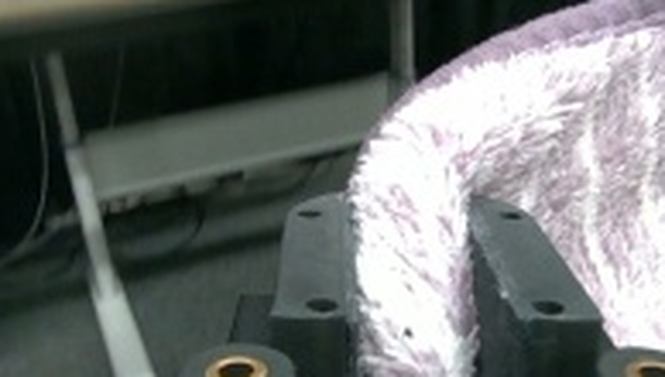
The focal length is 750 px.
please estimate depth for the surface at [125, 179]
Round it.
Approximately 158 cm.
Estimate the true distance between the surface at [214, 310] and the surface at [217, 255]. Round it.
They're about 22 cm apart.
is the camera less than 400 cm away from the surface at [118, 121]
yes
